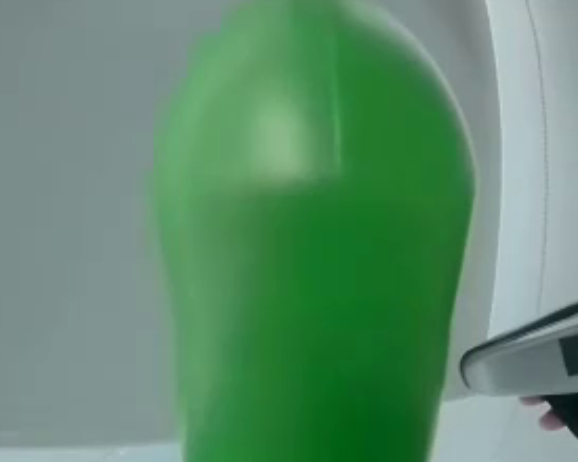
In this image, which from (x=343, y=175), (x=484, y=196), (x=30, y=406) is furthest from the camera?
(x=484, y=196)

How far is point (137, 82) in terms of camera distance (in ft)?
0.703

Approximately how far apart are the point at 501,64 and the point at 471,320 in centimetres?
32.4

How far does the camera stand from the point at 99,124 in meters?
0.203

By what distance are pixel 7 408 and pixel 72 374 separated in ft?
0.199

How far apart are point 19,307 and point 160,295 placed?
0.100 metres

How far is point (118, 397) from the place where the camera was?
19.1 cm

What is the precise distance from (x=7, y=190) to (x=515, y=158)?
48.0 cm

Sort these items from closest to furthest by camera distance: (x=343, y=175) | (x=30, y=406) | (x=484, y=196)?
(x=343, y=175), (x=30, y=406), (x=484, y=196)

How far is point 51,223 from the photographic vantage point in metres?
0.187

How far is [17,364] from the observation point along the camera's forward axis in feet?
0.548

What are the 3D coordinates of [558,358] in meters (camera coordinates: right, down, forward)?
(0.119, 0.047, 0.106)

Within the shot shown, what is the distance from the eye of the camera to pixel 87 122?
20.0cm

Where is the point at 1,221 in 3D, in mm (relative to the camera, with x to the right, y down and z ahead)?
(-189, -19, 174)

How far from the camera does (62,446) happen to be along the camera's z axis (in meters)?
0.169

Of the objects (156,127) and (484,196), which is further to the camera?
(484,196)

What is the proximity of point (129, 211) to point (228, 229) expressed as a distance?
0.179 meters

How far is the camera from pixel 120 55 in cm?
21.1

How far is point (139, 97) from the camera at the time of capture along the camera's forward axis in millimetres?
214

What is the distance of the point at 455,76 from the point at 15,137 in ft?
1.308

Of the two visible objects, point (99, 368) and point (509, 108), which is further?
point (509, 108)

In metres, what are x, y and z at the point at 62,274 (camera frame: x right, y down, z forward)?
(-0.152, 0.021, 0.187)

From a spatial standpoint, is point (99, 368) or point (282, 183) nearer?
point (282, 183)
